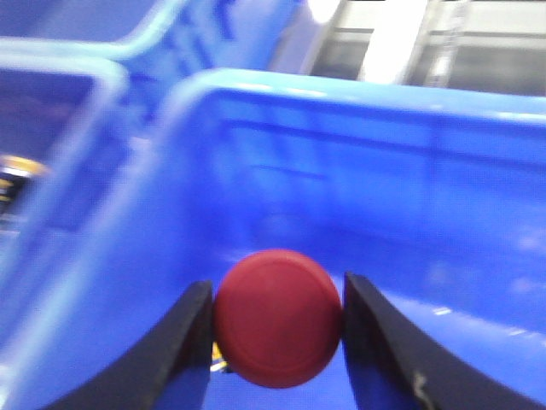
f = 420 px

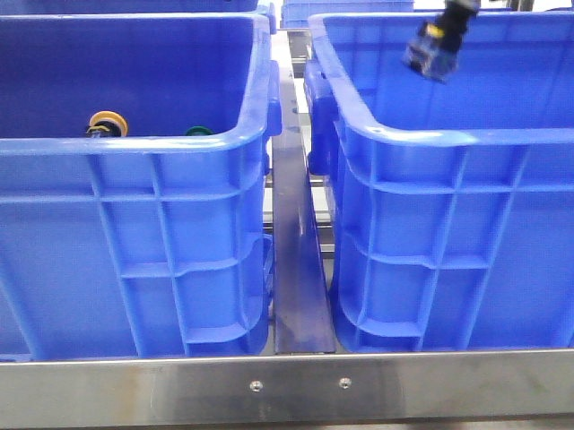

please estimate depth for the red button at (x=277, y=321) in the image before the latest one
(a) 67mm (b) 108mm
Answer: b
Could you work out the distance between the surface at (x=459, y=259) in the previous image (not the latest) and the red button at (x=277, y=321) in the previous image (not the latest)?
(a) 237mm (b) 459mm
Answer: a
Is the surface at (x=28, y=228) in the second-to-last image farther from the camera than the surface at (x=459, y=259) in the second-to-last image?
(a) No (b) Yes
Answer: a
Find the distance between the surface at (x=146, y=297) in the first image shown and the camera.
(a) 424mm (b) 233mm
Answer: b
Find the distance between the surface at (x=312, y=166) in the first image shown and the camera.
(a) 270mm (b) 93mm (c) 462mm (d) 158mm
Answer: a
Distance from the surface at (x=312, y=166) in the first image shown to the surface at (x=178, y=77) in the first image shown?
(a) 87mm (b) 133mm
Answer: b
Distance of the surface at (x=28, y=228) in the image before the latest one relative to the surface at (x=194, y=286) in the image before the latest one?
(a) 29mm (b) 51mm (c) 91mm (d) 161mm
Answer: d
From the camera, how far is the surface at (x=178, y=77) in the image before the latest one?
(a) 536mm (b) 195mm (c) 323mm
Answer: c
